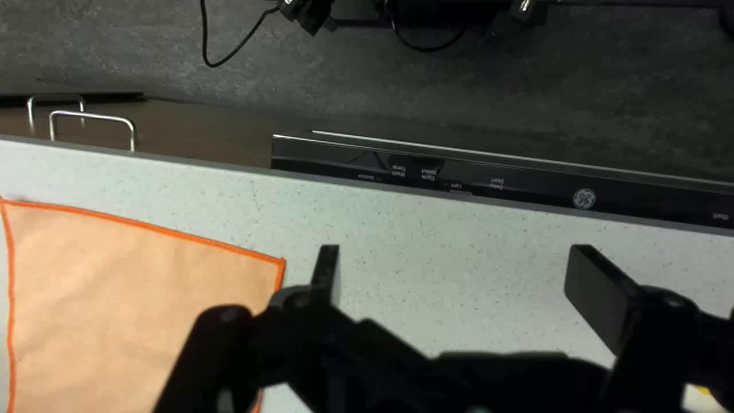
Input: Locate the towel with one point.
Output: <114, 299>
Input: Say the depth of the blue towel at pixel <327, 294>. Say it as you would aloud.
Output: No blue towel in this image
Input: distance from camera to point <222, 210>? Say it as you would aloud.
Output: Three hundred ninety-one millimetres
